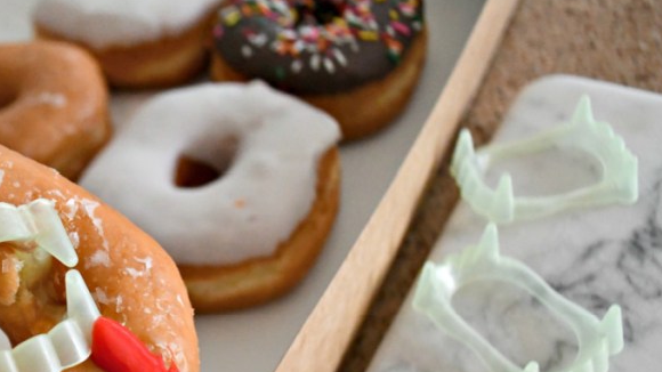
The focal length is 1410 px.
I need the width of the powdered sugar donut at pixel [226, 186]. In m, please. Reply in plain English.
A grasp on the powdered sugar donut at pixel [226, 186] requires a jaw opening of about 0.075 meters.
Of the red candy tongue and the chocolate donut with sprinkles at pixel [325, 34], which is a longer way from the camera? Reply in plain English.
Of the two, the red candy tongue and the chocolate donut with sprinkles at pixel [325, 34], the farther is the chocolate donut with sprinkles.
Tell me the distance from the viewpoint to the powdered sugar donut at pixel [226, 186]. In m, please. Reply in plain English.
In camera coordinates, the powdered sugar donut at pixel [226, 186] has a depth of 0.457 meters.
